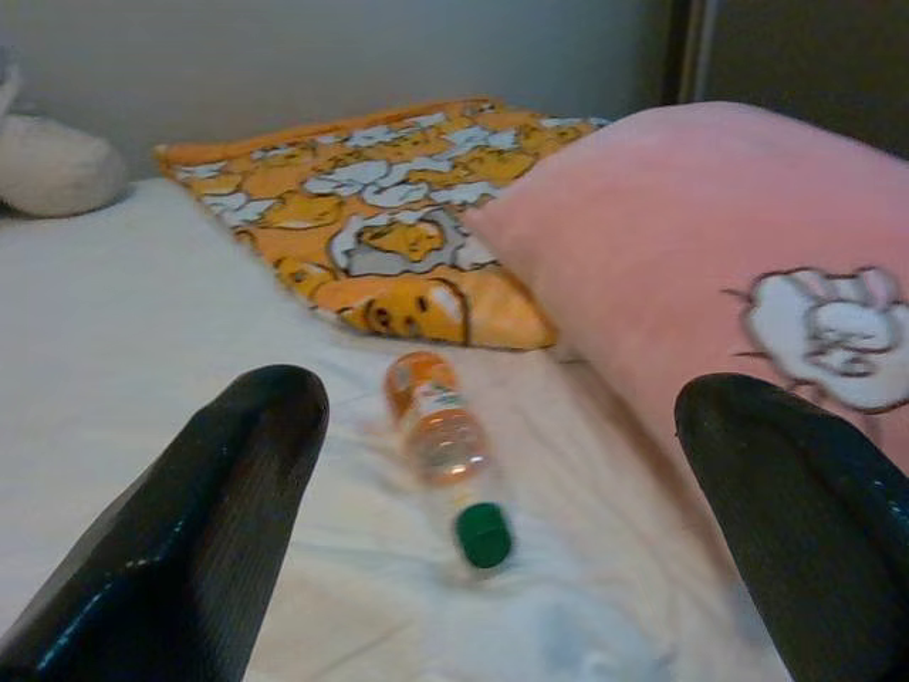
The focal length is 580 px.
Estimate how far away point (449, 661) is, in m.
0.276
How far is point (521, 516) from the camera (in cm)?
34.7
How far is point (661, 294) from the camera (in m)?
0.332
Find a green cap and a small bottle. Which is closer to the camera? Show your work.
Green cap: pixel (480, 526), depth ≈ 29.9 cm
Small bottle: pixel (446, 451), depth ≈ 37.4 cm
Compare the depths: 29.9 < 37.4
Closer: green cap
